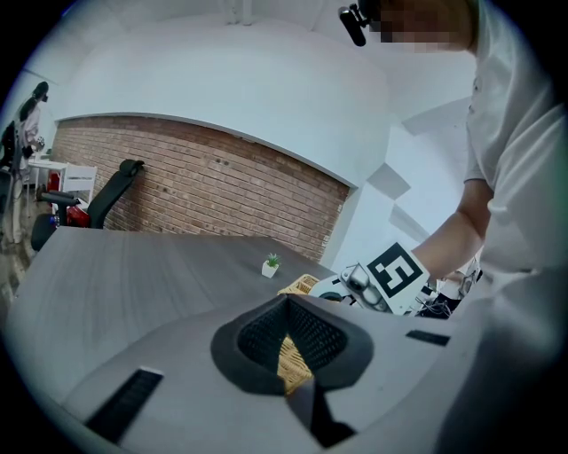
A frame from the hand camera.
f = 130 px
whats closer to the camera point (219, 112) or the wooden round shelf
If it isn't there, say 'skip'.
skip
